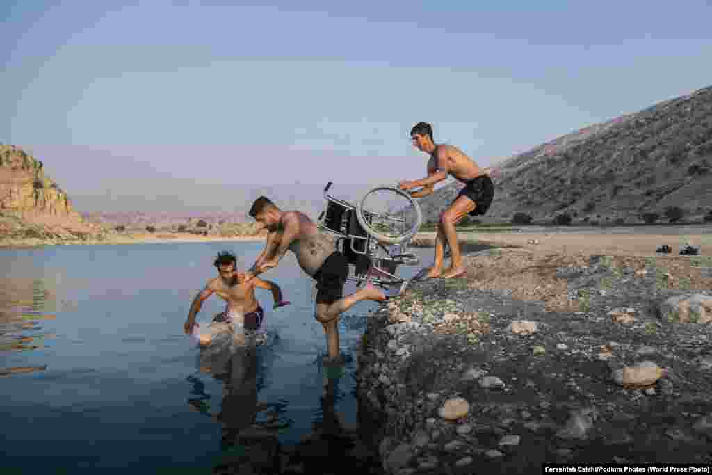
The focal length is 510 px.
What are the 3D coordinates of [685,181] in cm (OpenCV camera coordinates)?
(2343, -396, 3600)

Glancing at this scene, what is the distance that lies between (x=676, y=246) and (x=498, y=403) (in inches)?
535

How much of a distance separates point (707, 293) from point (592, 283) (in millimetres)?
1345

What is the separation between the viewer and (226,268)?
8.45 metres

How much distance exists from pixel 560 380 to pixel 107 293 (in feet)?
57.0

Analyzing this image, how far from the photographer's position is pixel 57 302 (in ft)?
50.8

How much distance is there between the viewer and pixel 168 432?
521 cm

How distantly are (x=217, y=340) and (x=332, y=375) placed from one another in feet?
8.54

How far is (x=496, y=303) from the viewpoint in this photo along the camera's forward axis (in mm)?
6711

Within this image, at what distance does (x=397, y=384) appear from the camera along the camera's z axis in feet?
17.4

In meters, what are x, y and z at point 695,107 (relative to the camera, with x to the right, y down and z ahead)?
(33.61, -12.87, 50.06)

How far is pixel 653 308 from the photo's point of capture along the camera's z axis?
18.7ft

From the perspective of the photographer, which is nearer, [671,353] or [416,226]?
[671,353]

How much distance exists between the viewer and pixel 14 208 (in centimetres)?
6206

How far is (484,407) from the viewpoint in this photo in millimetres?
4016

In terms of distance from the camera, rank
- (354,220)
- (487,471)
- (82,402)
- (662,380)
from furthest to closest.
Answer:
1. (354,220)
2. (82,402)
3. (662,380)
4. (487,471)

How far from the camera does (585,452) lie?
3271mm

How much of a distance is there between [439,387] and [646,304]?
295 centimetres

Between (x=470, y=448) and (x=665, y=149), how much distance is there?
5010 cm

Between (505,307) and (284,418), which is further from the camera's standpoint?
(505,307)

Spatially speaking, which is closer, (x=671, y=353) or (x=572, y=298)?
(x=671, y=353)

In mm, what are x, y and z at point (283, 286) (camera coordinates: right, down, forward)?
(-2771, 1857, 19297)

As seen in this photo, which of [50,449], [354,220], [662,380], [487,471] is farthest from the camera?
[354,220]
